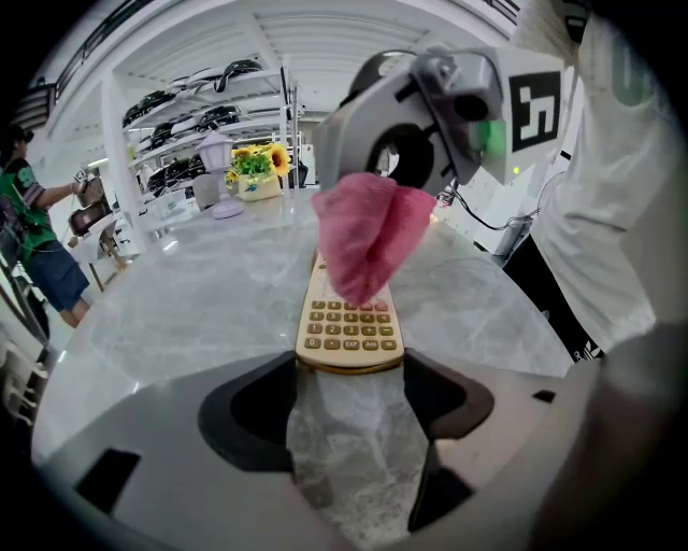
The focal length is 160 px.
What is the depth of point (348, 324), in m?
0.110
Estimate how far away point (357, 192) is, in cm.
8.7
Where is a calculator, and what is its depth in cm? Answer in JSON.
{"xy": [342, 337], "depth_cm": 10.2}
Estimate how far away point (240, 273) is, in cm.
16.9
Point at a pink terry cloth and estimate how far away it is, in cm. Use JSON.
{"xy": [373, 221], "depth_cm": 9.6}
